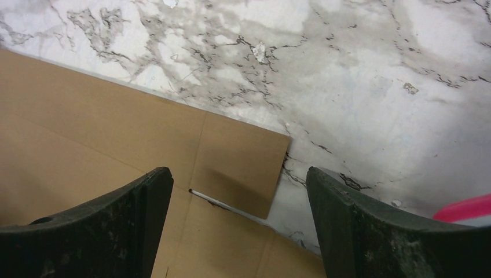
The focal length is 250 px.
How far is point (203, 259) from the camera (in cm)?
17.9
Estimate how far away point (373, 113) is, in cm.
14.2
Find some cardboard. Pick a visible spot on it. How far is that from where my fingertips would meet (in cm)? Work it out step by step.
Where the fingertips would meet: at (238, 172), depth ≈ 14.9 cm
Cardboard: at (142, 128), depth ≈ 19.8 cm
Forward = object depth - fingertip depth = 19.8 - 14.9 = 4.9 cm
Right of the fingertips ≈ -7.8 cm
Down from the fingertips ≈ -2.8 cm
Total distance = √(forward² + right² + down²) = √(4.9² + (-7.8)² + (-2.8)²) = 9.6 cm
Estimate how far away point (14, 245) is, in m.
0.05
